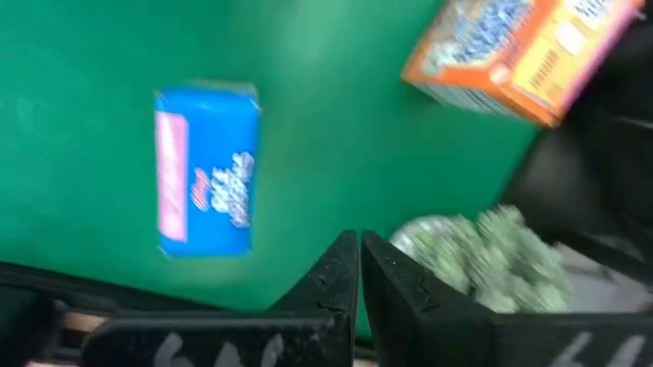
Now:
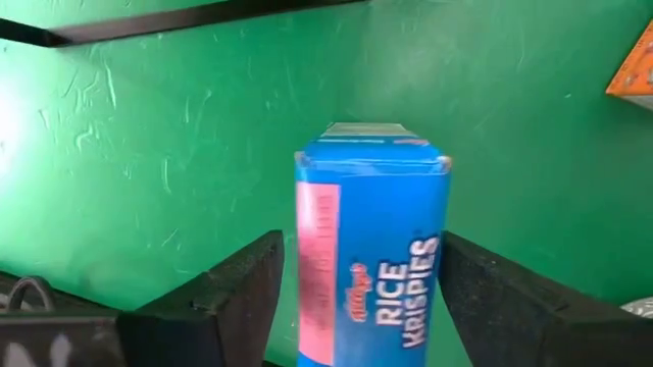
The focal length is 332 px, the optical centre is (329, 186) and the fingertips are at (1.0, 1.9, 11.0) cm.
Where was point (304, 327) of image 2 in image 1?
[164, 211]
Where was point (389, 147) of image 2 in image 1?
[219, 93]
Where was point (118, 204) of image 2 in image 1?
out of view
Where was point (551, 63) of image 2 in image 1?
[368, 51]
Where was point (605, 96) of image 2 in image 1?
[401, 81]
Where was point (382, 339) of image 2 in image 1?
[218, 221]
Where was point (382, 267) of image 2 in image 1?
[214, 169]
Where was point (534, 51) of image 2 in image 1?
[357, 40]
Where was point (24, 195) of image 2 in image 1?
out of view
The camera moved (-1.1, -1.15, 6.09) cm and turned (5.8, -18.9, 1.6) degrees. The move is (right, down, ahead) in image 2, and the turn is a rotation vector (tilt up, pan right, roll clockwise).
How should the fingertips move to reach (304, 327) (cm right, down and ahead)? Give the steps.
Same point in image 1: (164, 211)
Lens distortion: small
Without the rotation = (164, 211) rotated by (-5.8, 18.9, -1.6) degrees = (285, 244)
Shift in y = 244 - 327 = -83 px
Pixels from centre = 244 - 186 = 58 px
Depth = (focal length * move down - pixels from centre * move ahead) / shift = (332 * (-1.15) - 58 * 6.09) / (-83) = (-381.8 - 353.22) / (-83) = -735.02 / (-83) = 8.9 cm
Right of the camera = (x - centre x) * depth / focal length = (304 - 329) * 8.9 / 332 = -0.7 cm
Down from the camera = (y - centre y) * depth / focal length = (327 - 186) * 8.9 / 332 = 3.8 cm
Offset = (right, down, depth) - fingertips = (-0.7, 3.8, 8.9) - (1.0, 1.9, 11.0) = (-1.7, 1.9, -2.1) cm
Is that point where the fingertips would close? maybe
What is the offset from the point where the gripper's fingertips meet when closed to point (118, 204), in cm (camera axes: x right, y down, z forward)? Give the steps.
Same point in image 1: out of view, so can't triangulate
Depth ~ 23.1 cm
Right of the camera = (x - centre x) * depth / focal length = (118 - 329) * 23.1 / 332 = -14.7 cm
Down from the camera = (y - centre y) * depth / focal length = (204 - 186) * 23.1 / 332 = 1.3 cm
Offset = (right, down, depth) - fingertips = (-14.7, 1.3, 23.1) - (1.0, 1.9, 11.0) = (-15.7, -0.6, 12.1) cm
Is that point where the fingertips would close? no
